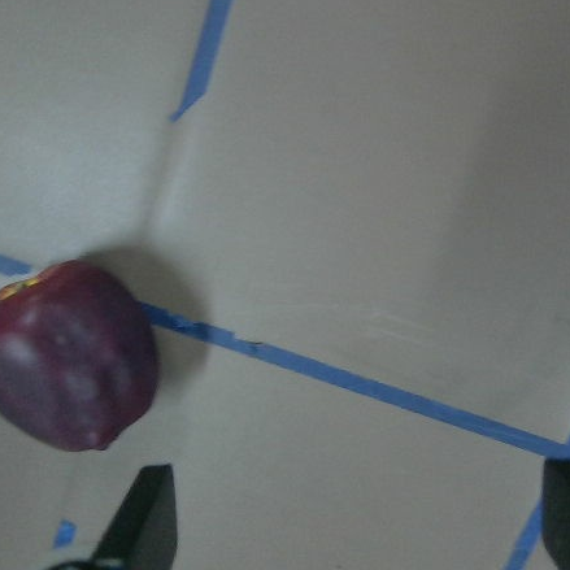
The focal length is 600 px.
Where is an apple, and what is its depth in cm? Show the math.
Location: (61, 352)
Opposite edges: (6, 287), (128, 425)
Span in pixels = sqrt((128 - 6)^2 + (425 - 287)^2) = 184 px
True span: about 8.4 cm
Depth = focal length * true span / span in pixels = 600 * 8.4 / 184 = 27.4 cm
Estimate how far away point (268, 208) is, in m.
0.30
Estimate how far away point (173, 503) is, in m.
0.15
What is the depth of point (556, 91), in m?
0.28
